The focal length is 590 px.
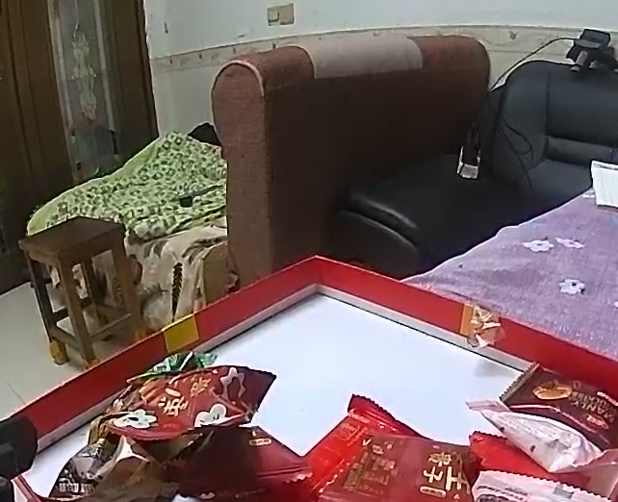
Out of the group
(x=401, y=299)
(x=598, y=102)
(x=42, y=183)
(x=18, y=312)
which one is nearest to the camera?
(x=401, y=299)

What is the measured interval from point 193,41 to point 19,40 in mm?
957

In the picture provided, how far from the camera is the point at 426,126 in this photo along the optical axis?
176.6 cm

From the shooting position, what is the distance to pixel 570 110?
61.96 inches

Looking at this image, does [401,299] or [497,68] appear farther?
[497,68]

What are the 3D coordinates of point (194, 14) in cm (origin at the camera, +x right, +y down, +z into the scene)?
(-64.8, -130.8, 304.2)

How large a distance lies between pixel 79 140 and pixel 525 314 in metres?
3.17

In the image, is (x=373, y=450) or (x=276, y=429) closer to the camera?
(x=373, y=450)

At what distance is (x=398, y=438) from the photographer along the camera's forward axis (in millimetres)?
225

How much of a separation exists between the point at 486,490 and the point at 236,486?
97 millimetres

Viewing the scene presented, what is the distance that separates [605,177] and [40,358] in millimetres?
2071

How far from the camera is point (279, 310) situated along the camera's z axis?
1.366ft

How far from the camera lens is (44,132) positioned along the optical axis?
2.97 meters

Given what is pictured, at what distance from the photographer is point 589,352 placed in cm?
30.2

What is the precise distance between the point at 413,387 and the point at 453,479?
0.13 meters

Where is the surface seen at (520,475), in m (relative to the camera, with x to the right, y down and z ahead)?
(0.084, 0.089, 0.214)

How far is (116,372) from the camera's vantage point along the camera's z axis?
0.33 meters

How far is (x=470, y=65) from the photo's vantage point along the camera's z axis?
186.9cm

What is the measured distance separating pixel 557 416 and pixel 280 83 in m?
1.20

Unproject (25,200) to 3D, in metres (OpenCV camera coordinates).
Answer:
(-1.538, -0.331, 2.961)

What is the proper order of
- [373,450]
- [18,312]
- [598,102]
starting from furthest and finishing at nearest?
[18,312]
[598,102]
[373,450]

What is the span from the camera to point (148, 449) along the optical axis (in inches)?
9.43
